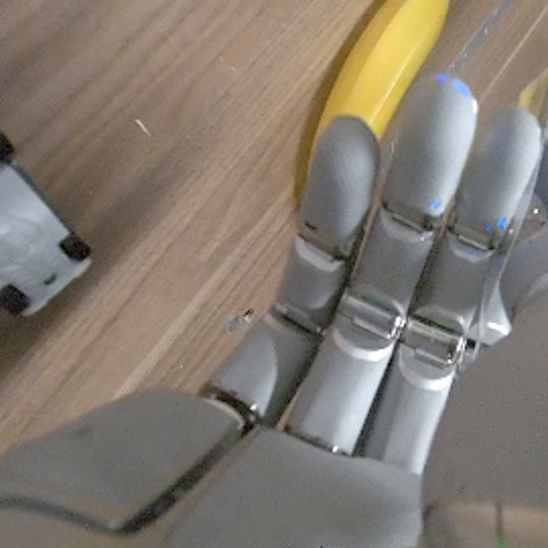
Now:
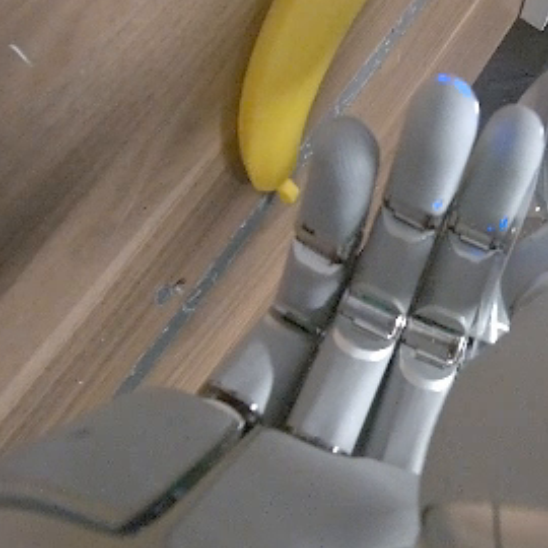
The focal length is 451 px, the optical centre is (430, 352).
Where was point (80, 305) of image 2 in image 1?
[166, 335]
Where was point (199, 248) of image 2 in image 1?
[266, 281]
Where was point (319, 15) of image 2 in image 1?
[386, 73]
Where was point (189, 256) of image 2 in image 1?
[257, 289]
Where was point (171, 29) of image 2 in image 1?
[259, 94]
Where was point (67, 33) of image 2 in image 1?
[179, 106]
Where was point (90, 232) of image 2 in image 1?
[180, 271]
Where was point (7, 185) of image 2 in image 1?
[121, 235]
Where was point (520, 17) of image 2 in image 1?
out of view
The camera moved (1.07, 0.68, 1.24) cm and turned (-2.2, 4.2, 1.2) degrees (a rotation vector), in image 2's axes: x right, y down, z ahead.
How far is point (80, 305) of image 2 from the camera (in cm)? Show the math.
Match in image 1: (166, 335)
Lens distortion: small
With the camera's turn undone = (166, 335) rotated by (2.2, -4.2, -1.2) degrees = (118, 323)
Parallax in x = 118 − 80 = 38 px
Pixels from centre = 118 − 430 = -312 px
Depth = (focal length × move right − pixels from centre × move ahead) / parallax = (451 × 1.07 − (-312) × 1.24) / 38 = (482.57 − (-386.88)) / 38 = 869.45 / 38 = 22.9 cm
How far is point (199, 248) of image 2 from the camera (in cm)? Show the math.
Match in image 1: (266, 281)
Lens distortion: small, but non-square pixels can throw off triangulation
Estimated depth ≈ 29.1 cm
